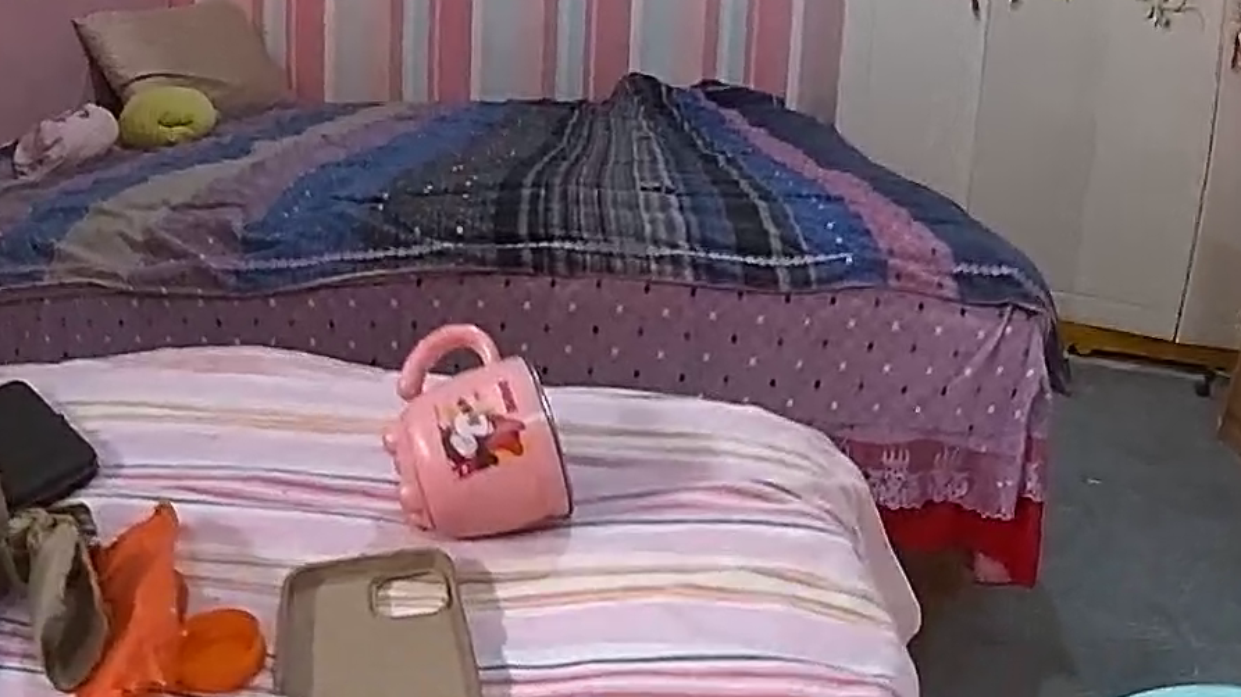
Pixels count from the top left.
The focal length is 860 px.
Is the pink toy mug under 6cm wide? no
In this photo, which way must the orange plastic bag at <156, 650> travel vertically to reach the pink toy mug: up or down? up
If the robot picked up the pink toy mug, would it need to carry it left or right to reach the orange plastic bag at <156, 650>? left
